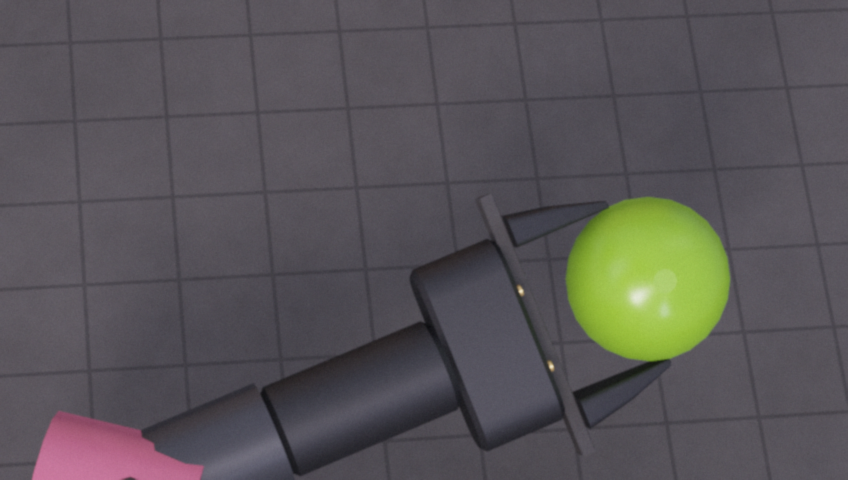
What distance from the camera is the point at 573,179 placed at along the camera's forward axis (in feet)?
4.33

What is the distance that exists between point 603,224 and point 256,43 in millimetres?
284

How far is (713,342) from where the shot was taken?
1.29 metres

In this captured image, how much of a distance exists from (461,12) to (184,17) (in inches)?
5.47

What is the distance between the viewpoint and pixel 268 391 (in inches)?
43.78

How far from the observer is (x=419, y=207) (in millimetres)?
1305

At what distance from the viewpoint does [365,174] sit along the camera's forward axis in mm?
1310

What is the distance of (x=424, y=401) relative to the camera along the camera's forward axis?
43.76 inches

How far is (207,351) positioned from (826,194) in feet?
1.04

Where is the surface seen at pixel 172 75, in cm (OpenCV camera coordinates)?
(-12.3, -8.1, 132.5)

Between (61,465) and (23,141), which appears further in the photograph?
(23,141)

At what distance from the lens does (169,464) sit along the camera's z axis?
3.581 ft

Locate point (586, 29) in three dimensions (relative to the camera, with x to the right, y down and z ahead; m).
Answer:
(0.082, -0.106, 1.360)

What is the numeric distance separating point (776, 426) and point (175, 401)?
11.09 inches

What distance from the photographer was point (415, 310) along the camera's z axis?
1.28 metres

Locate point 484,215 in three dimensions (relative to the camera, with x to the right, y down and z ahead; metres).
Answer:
(0.025, -0.010, 1.130)

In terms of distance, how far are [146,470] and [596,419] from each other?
7.39 inches

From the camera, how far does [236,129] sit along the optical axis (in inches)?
51.76

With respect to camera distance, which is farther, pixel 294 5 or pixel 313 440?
pixel 294 5

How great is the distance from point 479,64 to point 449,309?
25.8cm

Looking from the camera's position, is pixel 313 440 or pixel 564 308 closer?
pixel 313 440
